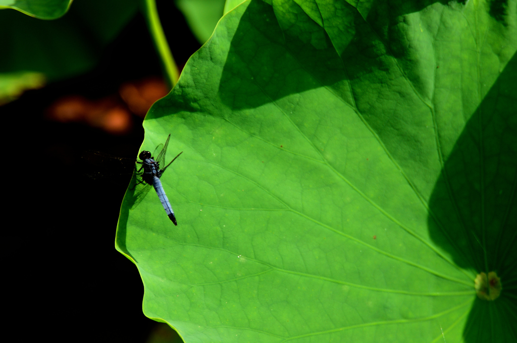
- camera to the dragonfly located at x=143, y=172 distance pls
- 28.5 centimeters
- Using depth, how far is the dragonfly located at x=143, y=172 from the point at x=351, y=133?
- 13.0 centimeters
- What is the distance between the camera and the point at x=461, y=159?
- 29.8 centimeters
